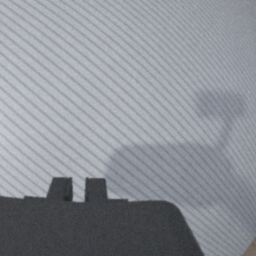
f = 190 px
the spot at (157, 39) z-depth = 25.9 cm
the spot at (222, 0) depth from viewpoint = 30.8 cm
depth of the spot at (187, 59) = 27.5 cm
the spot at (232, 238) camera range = 33.7 cm
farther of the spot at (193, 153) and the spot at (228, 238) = the spot at (228, 238)
